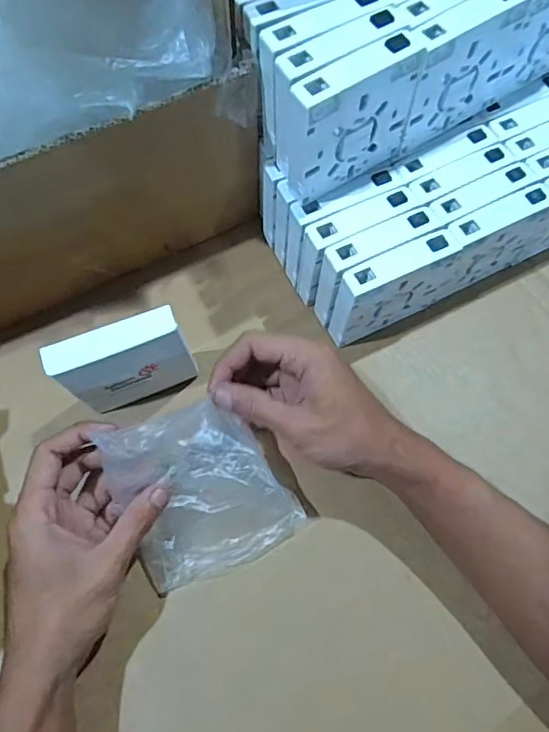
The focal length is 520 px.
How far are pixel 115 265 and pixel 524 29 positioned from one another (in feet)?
1.11

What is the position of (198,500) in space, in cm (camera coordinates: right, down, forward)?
(-5.2, 9.1, 35.5)

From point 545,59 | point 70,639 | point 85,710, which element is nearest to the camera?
point 70,639

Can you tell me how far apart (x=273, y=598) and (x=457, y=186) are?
319 mm

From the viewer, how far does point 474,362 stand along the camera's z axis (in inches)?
16.75

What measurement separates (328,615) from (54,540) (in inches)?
7.28

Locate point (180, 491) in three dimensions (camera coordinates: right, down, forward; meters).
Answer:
(-0.063, 0.085, 0.353)

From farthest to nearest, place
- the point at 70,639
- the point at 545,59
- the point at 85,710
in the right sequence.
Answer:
the point at 545,59
the point at 85,710
the point at 70,639

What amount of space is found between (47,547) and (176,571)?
0.296 feet

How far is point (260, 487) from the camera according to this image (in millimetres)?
348

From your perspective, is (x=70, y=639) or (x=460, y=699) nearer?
(x=70, y=639)

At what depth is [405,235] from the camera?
365 millimetres

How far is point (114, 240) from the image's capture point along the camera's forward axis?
40.3 cm

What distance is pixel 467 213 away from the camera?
1.225 feet

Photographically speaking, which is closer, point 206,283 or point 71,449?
point 71,449

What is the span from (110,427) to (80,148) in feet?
0.57

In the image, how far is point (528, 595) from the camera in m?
0.31

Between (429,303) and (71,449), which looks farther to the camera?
(429,303)

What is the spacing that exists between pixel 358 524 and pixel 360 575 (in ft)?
0.11

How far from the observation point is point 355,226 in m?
0.37

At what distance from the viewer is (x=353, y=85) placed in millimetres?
302

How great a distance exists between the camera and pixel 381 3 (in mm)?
322

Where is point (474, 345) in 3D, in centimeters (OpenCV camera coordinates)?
(16.3, -1.7, 42.9)
